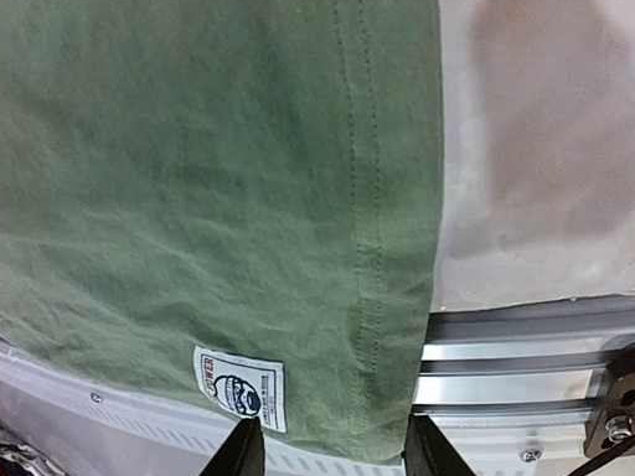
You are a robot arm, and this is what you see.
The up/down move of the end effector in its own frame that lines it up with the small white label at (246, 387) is 4.6 cm down.
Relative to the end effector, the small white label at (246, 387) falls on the left.
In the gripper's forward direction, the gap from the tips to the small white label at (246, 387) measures 5.9 cm.
